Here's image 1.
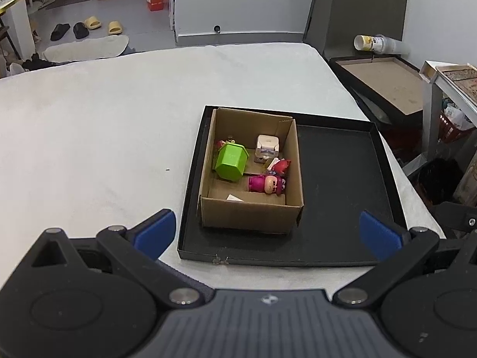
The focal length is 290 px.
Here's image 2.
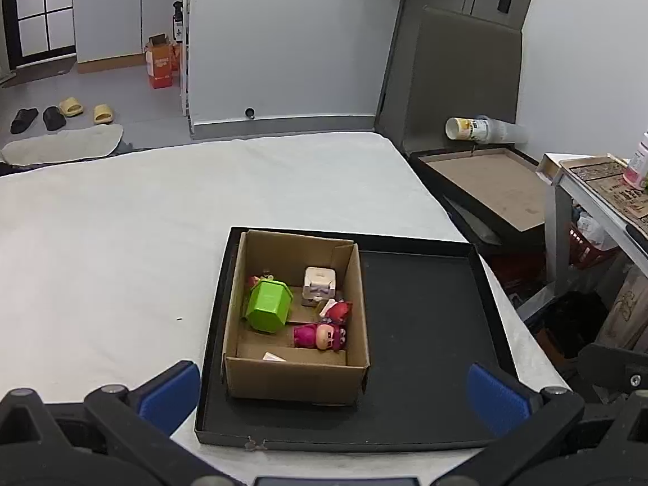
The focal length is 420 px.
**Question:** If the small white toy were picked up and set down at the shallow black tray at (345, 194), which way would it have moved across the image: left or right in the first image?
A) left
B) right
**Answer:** B) right

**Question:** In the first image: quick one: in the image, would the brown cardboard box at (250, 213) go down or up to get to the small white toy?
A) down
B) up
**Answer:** B) up

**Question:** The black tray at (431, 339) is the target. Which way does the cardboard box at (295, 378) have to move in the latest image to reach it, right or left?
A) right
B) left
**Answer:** A) right

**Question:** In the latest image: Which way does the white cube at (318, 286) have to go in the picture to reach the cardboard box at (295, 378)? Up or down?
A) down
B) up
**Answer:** A) down

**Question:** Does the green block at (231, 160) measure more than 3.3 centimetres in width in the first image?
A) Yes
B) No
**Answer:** A) Yes

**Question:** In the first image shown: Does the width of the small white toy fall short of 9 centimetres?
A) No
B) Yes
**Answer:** B) Yes

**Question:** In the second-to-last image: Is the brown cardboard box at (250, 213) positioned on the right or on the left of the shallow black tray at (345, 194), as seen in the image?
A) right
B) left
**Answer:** B) left

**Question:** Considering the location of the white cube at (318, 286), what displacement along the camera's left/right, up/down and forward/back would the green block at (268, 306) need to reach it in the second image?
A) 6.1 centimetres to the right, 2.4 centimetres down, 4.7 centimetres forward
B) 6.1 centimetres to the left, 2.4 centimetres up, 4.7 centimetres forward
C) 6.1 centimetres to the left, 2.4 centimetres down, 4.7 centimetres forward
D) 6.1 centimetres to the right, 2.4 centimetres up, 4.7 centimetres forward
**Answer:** D) 6.1 centimetres to the right, 2.4 centimetres up, 4.7 centimetres forward

